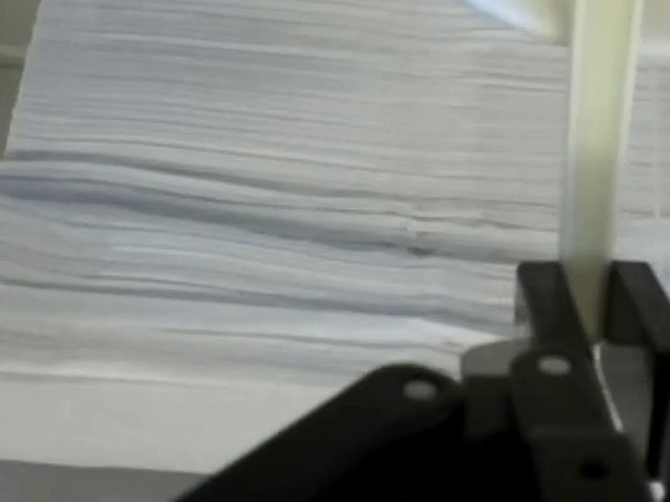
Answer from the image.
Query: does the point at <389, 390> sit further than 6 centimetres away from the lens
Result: Yes.
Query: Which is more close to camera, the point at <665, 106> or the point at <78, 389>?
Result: The point at <78, 389>.
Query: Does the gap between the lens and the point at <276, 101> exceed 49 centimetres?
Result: No.
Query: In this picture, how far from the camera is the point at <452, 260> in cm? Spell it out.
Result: Twenty-six centimetres.
